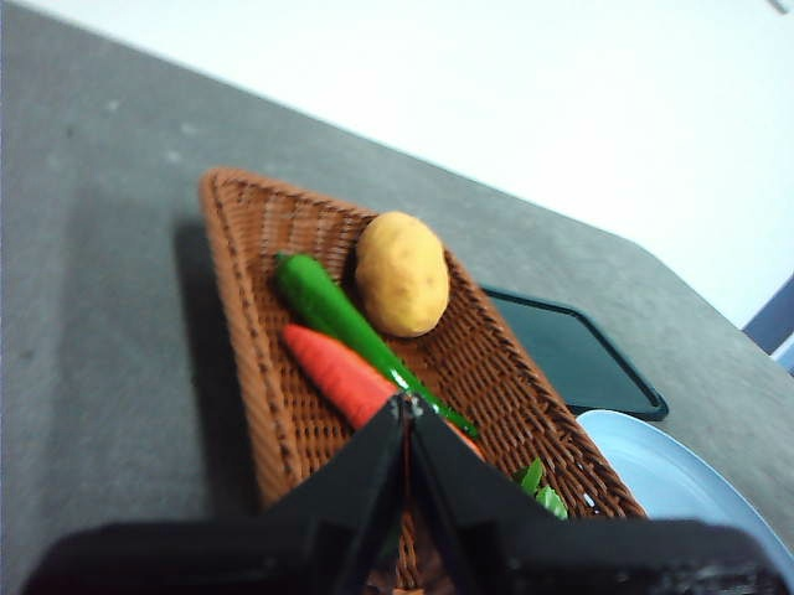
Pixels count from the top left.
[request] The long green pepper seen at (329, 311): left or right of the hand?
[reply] left
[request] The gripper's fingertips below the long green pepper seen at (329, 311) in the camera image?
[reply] yes
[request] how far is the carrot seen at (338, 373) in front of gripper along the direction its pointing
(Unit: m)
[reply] 0.148 m
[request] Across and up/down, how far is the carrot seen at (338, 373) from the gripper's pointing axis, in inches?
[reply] left: 1.4 in, down: 2.7 in
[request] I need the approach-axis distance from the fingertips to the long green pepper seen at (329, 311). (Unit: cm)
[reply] 19.9 cm
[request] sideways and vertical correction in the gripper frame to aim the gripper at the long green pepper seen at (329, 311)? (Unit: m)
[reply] left: 0.046 m, down: 0.054 m
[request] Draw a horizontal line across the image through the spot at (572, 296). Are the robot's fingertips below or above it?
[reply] below
